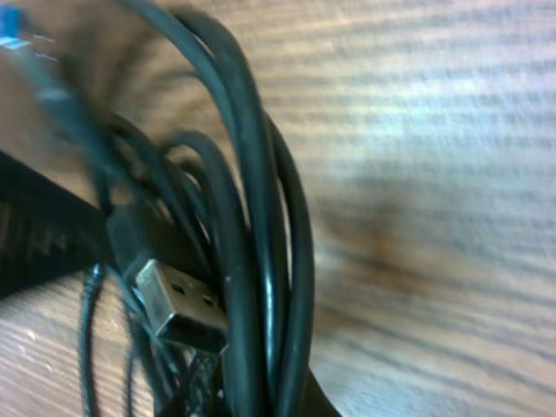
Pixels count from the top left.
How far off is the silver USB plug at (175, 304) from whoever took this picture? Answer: 8.3 cm
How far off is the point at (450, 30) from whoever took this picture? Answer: 12.9 cm
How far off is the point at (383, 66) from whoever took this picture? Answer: 13.5 cm
